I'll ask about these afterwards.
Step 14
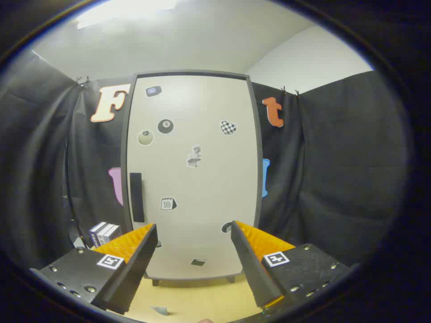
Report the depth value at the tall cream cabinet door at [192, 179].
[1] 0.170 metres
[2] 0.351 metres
2
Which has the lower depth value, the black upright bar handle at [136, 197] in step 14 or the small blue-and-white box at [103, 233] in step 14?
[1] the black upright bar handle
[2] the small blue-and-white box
1
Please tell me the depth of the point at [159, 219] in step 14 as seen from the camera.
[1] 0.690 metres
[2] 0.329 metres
2
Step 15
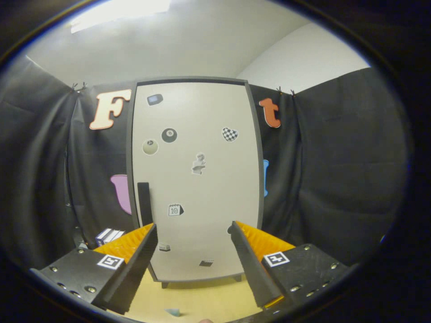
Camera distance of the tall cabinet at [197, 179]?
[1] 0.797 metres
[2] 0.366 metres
2
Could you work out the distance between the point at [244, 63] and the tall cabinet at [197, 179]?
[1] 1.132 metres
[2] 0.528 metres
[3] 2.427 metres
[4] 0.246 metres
3
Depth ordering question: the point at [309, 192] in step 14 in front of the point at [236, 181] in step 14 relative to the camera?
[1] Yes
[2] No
2
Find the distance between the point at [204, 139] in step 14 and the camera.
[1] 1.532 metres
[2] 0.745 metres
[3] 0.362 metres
3
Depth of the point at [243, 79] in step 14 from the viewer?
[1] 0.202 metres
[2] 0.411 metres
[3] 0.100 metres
2
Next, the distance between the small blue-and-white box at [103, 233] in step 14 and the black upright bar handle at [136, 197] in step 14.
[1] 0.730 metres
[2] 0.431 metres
2
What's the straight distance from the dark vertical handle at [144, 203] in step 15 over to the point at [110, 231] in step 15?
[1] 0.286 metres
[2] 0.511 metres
2
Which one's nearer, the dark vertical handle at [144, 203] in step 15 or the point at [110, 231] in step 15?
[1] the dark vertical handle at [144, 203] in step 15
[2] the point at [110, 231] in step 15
1
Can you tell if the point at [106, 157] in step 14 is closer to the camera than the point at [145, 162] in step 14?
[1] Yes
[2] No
2
